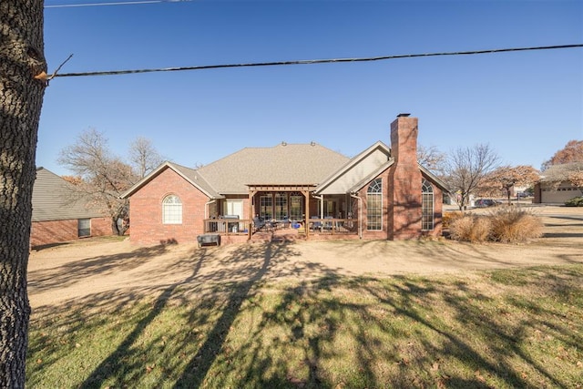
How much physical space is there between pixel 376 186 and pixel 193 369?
14.7m

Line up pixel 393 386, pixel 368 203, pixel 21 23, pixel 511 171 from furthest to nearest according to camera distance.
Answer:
1. pixel 511 171
2. pixel 368 203
3. pixel 393 386
4. pixel 21 23

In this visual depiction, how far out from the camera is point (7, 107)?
6.98 ft

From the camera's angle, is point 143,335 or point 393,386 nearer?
point 393,386

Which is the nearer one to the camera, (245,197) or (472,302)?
(472,302)

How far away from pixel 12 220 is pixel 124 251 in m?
15.0

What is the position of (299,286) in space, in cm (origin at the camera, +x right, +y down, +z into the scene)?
(23, 277, 710)

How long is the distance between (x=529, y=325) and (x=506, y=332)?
2.28ft

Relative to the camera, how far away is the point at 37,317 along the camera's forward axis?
5.80 m

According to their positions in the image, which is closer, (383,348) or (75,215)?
(383,348)

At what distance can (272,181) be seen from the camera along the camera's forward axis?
2197 centimetres

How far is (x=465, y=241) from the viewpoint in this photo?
45.8ft

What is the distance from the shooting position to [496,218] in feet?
44.6

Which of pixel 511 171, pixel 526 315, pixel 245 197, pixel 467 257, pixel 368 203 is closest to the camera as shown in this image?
pixel 526 315

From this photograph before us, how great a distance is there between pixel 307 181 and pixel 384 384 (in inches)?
717

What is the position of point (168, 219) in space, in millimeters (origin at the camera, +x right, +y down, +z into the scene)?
(-8582, 1723, 16500)

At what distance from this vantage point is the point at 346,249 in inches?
509

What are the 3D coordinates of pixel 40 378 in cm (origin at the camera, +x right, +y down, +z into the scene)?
(-417, 305, 391)

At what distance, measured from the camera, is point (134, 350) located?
15.0ft

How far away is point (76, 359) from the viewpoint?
4348 millimetres

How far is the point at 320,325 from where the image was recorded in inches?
204

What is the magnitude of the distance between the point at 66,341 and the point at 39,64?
5.47m

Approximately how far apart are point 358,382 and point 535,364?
311cm
